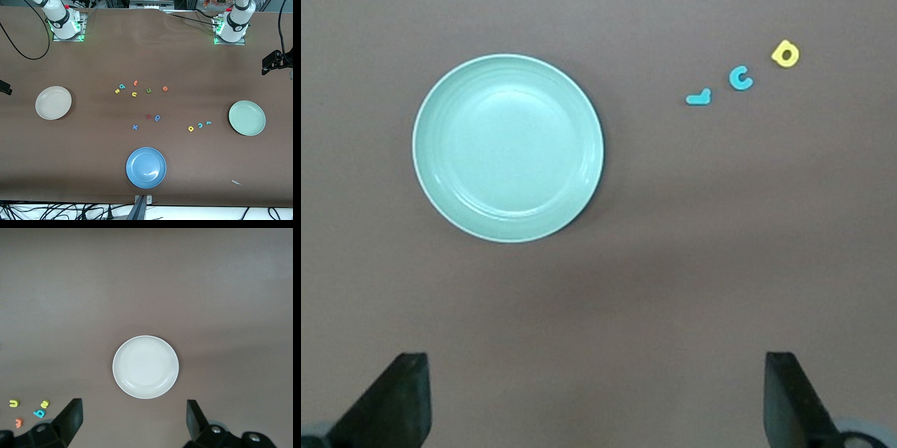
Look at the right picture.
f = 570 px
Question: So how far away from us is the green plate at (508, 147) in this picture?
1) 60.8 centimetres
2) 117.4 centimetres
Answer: 1

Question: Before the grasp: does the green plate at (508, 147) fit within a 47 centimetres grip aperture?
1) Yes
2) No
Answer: 1

